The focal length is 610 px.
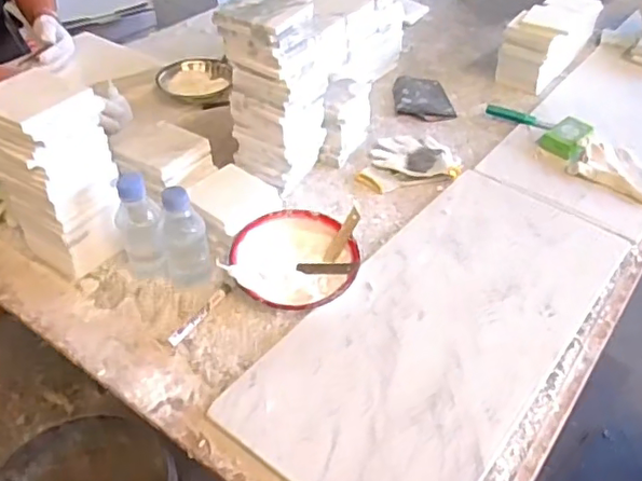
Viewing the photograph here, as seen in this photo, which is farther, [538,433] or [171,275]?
[171,275]

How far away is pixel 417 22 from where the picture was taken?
1.574 m

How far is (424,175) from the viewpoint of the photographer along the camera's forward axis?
3.474ft

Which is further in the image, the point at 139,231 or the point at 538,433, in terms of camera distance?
the point at 139,231

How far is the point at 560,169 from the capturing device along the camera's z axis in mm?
1080

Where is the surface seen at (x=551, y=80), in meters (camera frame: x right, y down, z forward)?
(0.526, -0.366, 1.335)

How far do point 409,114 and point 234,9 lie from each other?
47.0 cm

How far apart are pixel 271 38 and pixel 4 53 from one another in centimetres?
94.1

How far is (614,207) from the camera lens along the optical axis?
1000 mm

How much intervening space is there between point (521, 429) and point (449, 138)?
2.039 feet

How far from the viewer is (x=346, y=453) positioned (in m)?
0.695

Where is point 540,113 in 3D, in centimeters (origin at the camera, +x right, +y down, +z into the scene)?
(45.4, -26.4, 121.9)

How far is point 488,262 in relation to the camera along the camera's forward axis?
0.905m

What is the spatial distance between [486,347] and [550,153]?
0.494 m

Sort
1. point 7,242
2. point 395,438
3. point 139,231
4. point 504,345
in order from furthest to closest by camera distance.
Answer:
point 7,242 → point 139,231 → point 504,345 → point 395,438

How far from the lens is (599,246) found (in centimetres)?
93.3

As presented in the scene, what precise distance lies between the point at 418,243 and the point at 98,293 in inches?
18.36

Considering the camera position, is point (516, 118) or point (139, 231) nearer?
point (139, 231)

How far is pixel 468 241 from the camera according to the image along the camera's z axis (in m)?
0.938

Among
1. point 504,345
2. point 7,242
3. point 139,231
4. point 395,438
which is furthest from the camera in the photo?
point 7,242

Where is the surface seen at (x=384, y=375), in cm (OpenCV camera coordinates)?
(8.1, 17.0, 76.5)

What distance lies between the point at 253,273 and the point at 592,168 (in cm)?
64.2

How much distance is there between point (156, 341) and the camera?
856 mm
